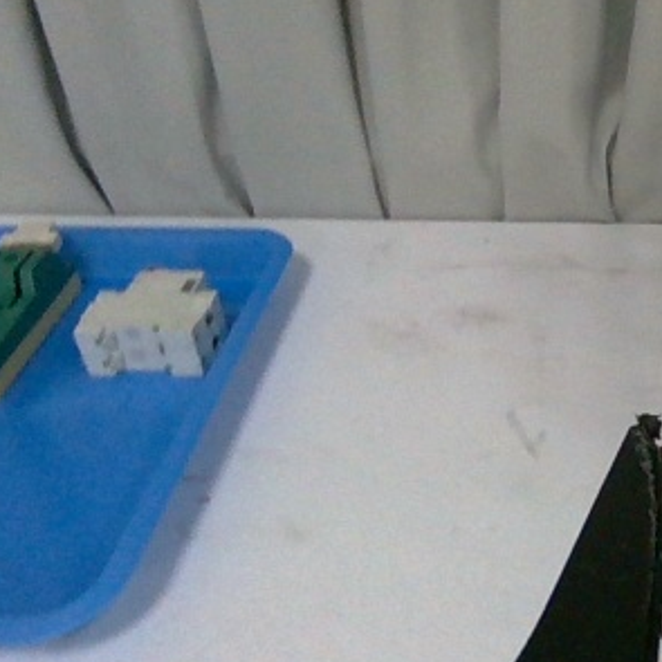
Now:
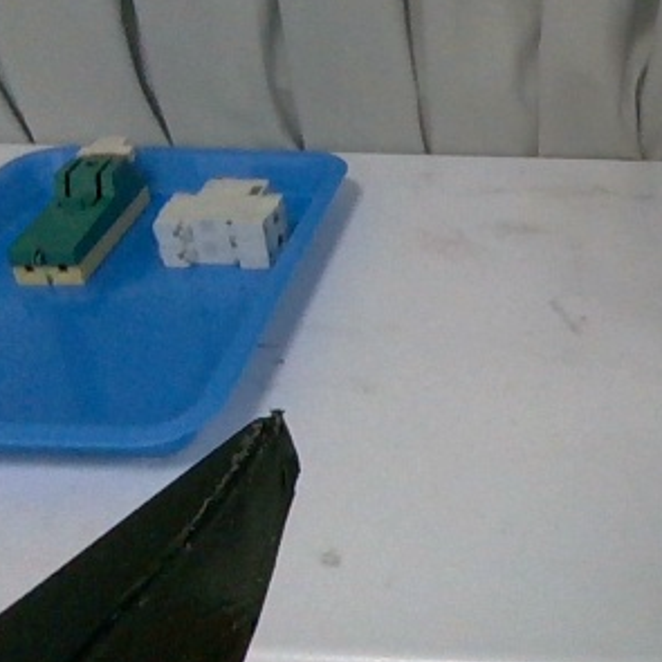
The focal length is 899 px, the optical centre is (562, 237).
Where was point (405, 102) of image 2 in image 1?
[356, 168]
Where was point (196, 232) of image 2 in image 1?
[121, 339]
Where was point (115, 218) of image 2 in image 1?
[34, 322]
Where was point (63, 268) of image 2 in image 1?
out of view
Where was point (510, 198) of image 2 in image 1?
[470, 275]
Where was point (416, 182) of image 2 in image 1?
[370, 256]
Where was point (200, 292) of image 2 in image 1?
[124, 411]
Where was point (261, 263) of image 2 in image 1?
[193, 371]
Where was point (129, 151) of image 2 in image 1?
[54, 238]
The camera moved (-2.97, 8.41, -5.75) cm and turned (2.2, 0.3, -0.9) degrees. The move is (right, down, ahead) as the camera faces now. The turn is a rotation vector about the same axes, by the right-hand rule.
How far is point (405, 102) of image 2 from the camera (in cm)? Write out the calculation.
Match in image 1: (356, 168)
Lens distortion: small
With the camera's turn undone = (356, 168) rotated by (-2.2, -0.3, 0.9) degrees = (352, 199)
Disparity in y = 199 − 102 = 97 px
Pixels from centre = 199 − 237 = -38 px
Depth = (focal length × move down − pixels from centre × move ahead) / disparity = (899 × 8.41 − (-38) × (-5.75)) / 97 = (7560.59 − 218.5) / 97 = 7342.09 / 97 = 75.7 cm
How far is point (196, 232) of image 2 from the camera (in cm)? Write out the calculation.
Match in image 1: (121, 339)
Lens distortion: small
With the camera's turn undone = (121, 339) rotated by (-2.2, -0.3, 0.9) degrees = (111, 367)
Disparity in y = 367 − 232 = 135 px
Pixels from centre = 367 − 237 = 130 px
Depth = (focal length × move down − pixels from centre × move ahead) / disparity = (899 × 8.41 − 130 × (-5.75)) / 135 = (7560.59 − (-747.5)) / 135 = 8308.09 / 135 = 61.5 cm
